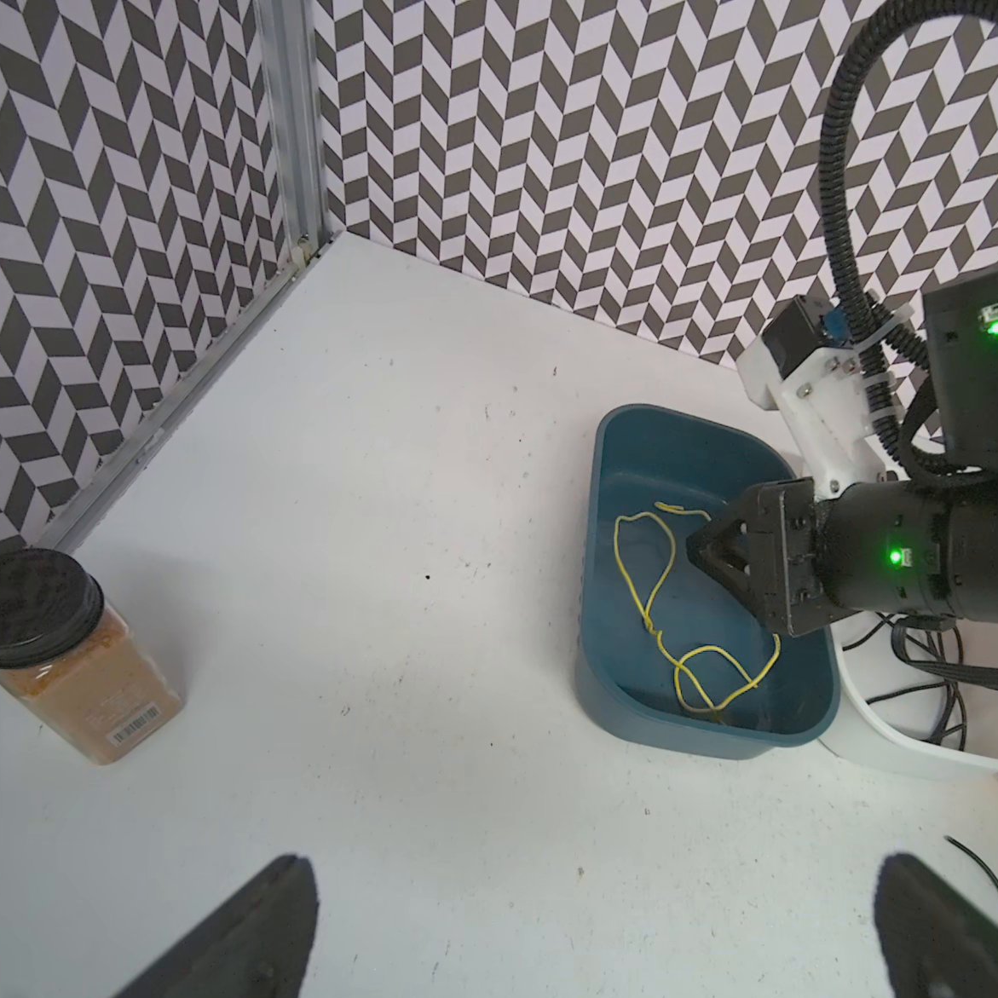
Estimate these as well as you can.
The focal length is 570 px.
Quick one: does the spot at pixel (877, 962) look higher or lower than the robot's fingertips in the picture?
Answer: Lower
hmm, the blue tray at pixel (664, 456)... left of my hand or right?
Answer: Right
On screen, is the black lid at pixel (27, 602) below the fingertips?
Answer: No
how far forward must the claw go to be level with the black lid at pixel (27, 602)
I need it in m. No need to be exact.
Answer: 0.13 meters
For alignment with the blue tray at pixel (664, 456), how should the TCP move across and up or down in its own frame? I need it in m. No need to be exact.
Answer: 0.08 meters right, then 0.06 meters down
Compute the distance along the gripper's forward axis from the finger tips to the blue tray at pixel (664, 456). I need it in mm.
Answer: 414 millimeters
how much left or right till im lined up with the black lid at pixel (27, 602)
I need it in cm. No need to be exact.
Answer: 21 centimeters left
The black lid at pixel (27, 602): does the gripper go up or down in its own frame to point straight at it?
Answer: Down
